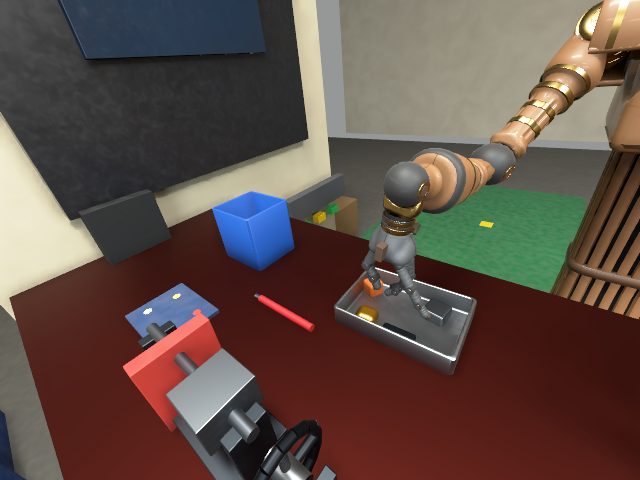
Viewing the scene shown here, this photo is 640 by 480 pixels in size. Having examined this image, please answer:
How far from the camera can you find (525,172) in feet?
11.750

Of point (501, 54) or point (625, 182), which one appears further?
point (501, 54)

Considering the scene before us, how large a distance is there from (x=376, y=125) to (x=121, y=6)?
6.322 metres

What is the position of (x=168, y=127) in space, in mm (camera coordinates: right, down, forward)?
(-573, -425, 1045)

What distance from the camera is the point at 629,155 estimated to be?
753 millimetres

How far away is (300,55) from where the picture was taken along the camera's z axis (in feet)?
4.969

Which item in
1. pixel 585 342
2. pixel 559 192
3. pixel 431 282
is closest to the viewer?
pixel 585 342

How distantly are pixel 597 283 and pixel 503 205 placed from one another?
2232 mm

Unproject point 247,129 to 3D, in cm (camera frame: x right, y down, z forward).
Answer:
(-34.2, -52.2, 130.6)

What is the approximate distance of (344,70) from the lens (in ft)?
20.989

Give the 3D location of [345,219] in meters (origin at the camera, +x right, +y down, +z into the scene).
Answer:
(0.230, -0.185, 2.490)

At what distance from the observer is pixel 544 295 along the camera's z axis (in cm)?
65.0

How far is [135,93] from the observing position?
37.04 inches

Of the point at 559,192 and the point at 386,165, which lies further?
the point at 386,165

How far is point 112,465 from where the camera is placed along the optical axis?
444 mm

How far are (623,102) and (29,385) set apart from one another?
112.14 inches

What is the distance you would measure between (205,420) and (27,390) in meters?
2.089

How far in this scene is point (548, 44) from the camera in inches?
165.13

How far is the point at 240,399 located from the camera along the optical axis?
14.37 inches

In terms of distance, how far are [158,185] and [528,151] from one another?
5.166m

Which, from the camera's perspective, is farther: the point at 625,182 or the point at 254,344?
the point at 625,182

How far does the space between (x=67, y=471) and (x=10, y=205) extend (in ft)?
2.640

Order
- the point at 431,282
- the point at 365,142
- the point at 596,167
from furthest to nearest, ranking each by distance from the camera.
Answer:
1. the point at 365,142
2. the point at 596,167
3. the point at 431,282
